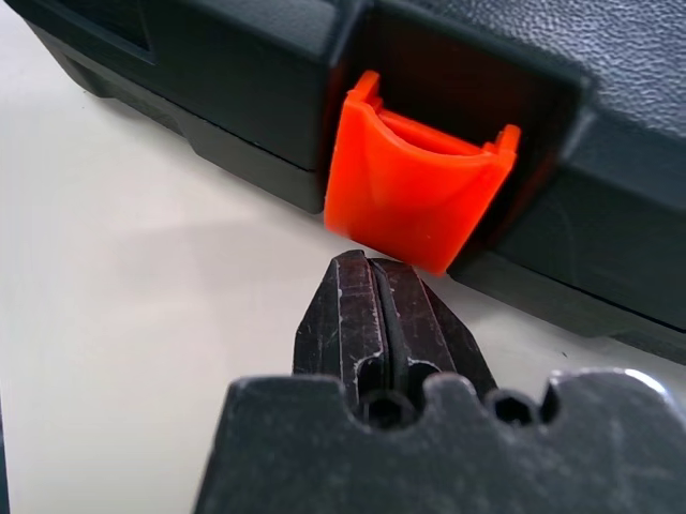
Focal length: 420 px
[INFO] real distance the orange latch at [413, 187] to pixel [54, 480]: 0.10 m
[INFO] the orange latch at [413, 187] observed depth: 0.07 m
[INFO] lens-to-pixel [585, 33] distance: 0.06 m
